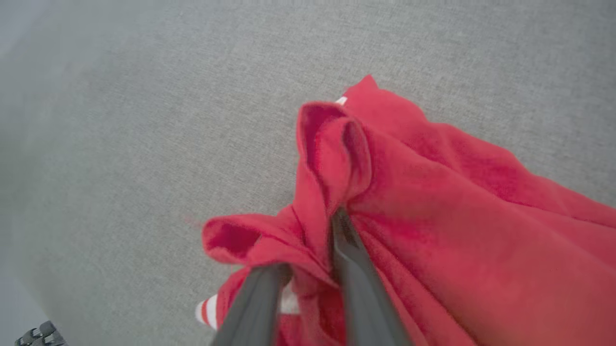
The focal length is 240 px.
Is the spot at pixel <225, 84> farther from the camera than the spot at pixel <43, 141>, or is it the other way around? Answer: the spot at pixel <43, 141>
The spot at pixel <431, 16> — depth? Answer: 16.2 cm
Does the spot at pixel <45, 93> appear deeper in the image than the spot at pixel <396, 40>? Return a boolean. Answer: true
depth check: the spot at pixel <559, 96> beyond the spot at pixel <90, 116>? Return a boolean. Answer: false
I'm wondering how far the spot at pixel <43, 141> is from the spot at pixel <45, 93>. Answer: 6.7 cm
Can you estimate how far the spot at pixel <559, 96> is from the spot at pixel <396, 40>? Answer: 10.0 cm
